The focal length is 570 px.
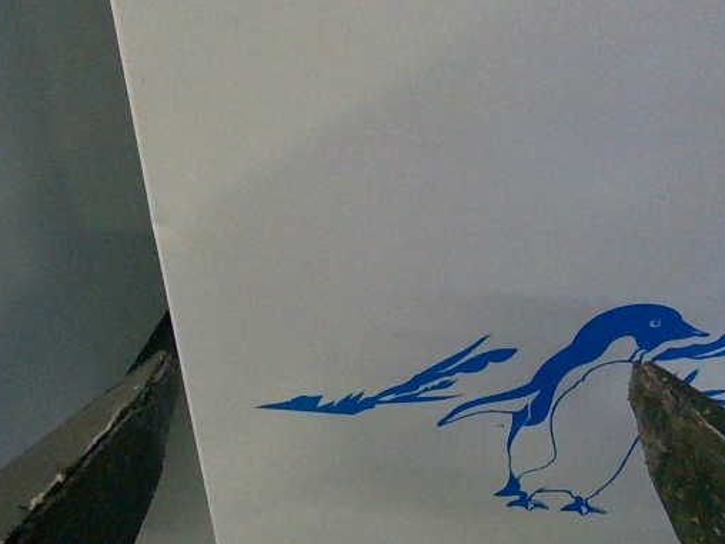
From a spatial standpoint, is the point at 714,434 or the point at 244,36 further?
the point at 244,36

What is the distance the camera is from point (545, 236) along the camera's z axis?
19.6 cm

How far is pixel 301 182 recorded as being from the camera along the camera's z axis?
7.55 inches

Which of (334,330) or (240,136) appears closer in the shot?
(240,136)

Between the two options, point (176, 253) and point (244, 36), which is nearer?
point (244, 36)

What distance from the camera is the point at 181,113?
0.598ft

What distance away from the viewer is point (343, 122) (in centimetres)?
18.0

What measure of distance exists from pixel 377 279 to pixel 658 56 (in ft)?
0.371

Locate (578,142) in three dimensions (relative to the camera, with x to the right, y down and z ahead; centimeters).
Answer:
(6.7, -4.1, 17.8)

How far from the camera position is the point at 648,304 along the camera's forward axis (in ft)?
0.679

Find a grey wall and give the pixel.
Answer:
(12, 164)

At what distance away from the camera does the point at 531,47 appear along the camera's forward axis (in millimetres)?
164

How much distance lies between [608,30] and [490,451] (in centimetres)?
17.3

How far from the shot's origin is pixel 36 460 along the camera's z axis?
7.1 cm

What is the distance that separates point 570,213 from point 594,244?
0.015 metres

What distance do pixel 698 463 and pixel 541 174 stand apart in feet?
0.381

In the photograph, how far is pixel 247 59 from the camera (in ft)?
0.561

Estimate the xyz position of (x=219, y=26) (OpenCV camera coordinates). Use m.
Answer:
(-0.043, -0.073, 0.166)
